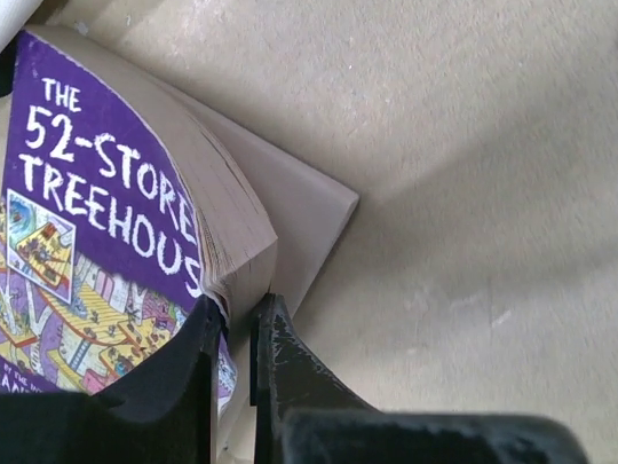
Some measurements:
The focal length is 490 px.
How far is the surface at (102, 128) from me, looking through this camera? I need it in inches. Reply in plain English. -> The surface at (102, 128) is at a depth of 6.1in.
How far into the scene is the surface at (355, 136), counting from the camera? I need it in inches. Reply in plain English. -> In camera coordinates, the surface at (355, 136) has a depth of 6.1in.
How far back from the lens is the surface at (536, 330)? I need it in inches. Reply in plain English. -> The range from the camera to the surface at (536, 330) is 6.1in.
